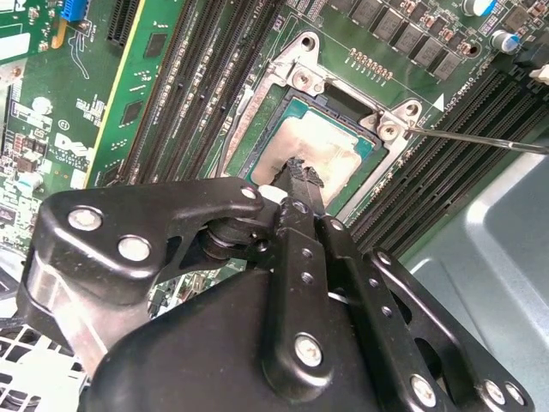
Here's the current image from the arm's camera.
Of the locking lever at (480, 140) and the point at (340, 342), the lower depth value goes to the point at (340, 342).
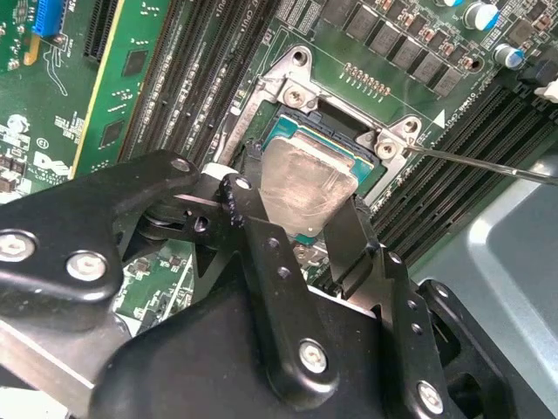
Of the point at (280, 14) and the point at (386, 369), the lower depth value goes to the point at (386, 369).
